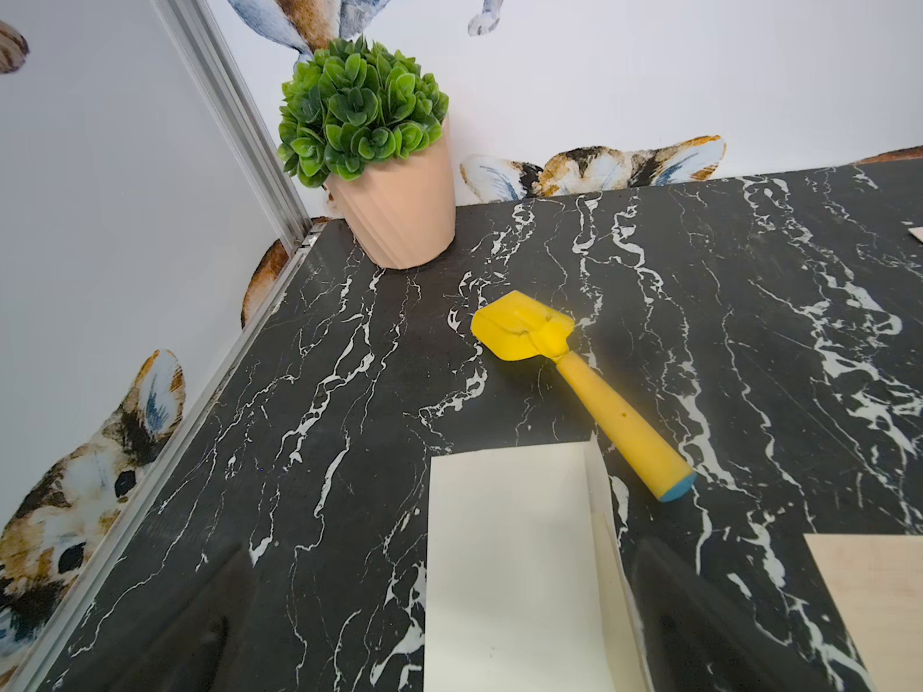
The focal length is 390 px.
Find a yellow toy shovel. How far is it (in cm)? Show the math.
Position in the image: (521, 329)
Edges: (494, 302), (694, 479)
Span in pixels = √((694 - 494)² + (479 - 302)²) = 267 px
True span ≈ 18.7 cm
Depth = focal length · true span / span in pixels = 390 · 18.7 / 267 = 27.3 cm
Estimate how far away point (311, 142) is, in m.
0.31
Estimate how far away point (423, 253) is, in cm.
42.0
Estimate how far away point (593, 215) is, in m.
0.43
